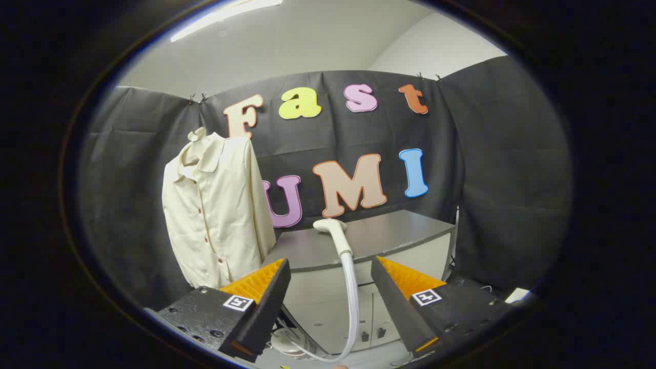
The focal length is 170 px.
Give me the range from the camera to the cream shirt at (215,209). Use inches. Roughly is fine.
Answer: That's 15in.
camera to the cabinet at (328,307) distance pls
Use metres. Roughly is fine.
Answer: I'd say 0.34m.
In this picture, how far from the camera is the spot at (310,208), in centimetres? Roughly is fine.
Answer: Roughly 80cm.
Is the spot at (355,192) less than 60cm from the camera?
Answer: no
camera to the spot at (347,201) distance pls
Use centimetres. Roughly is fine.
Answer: About 80cm.
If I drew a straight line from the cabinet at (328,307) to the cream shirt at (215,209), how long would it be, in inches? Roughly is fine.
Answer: Roughly 18in in a straight line.
